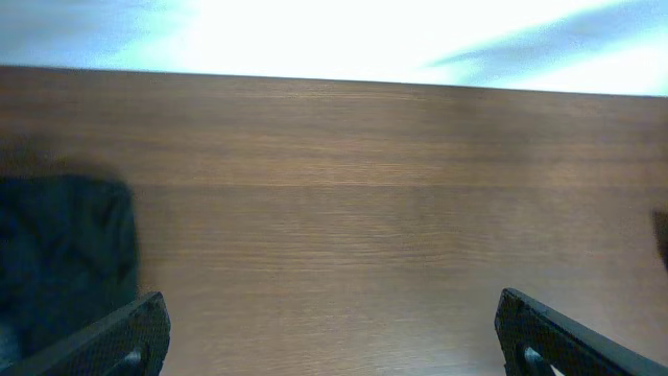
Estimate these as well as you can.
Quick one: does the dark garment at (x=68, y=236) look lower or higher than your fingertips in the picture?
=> The dark garment at (x=68, y=236) is higher in the picture.
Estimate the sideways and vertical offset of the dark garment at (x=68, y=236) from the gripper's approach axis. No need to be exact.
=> You'd move 257 mm left and 111 mm down.
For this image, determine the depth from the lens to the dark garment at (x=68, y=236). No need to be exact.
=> It's roughly 323 mm from the lens.
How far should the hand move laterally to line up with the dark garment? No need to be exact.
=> Best guess: 257 mm left.
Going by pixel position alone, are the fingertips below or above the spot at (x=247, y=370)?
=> The fingertips appear above the spot at (x=247, y=370) in the image.
